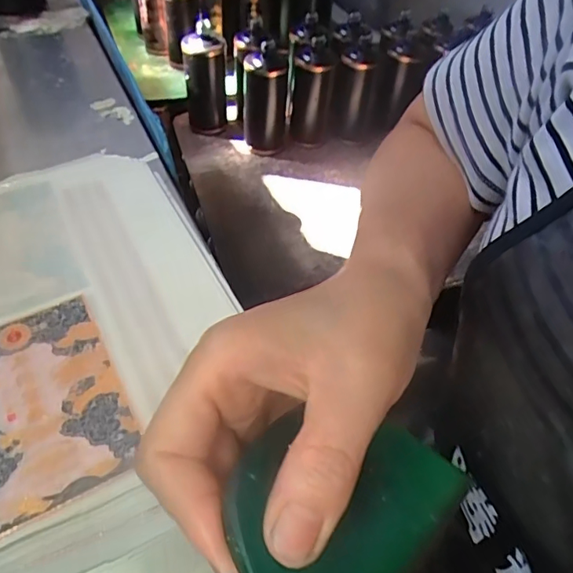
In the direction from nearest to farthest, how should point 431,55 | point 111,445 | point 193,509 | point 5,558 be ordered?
point 193,509 → point 5,558 → point 111,445 → point 431,55

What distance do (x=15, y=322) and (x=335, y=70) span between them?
85.6cm

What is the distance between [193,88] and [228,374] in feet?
3.45

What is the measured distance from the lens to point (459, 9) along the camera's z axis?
1.14 meters

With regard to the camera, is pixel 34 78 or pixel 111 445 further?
pixel 34 78

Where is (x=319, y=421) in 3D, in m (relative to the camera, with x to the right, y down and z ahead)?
(0.010, 0.039, 0.151)

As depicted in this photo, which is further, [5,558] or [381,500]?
[5,558]

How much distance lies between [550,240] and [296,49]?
2.982ft

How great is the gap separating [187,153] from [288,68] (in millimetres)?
256

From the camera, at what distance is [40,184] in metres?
0.42

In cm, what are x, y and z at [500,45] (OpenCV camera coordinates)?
(10.8, -12.1, 26.5)

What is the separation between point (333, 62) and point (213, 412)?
978 mm

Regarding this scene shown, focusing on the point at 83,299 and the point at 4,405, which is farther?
the point at 83,299

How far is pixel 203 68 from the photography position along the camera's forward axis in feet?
3.52

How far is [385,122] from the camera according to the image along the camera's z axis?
48.53 inches

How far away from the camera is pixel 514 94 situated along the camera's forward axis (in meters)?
0.26

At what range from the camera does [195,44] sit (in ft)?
3.30

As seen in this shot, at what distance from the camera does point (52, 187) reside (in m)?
0.41

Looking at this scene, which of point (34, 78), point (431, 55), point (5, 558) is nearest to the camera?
point (5, 558)

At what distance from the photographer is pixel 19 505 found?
27.0cm

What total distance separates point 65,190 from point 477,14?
3.599 ft

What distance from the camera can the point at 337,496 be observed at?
14.6 centimetres

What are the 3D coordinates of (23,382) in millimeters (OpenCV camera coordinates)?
(-161, 59, 320)
